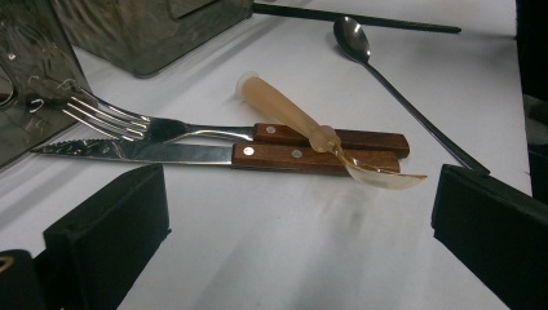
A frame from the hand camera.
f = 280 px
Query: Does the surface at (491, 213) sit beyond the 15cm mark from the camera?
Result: No
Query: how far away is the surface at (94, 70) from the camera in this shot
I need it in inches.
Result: About 8in
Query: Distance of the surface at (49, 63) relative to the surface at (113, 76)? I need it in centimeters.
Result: About 6cm
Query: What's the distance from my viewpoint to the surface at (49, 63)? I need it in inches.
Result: About 6in
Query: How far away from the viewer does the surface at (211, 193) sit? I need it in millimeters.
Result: About 151mm
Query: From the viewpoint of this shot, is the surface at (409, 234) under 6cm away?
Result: No
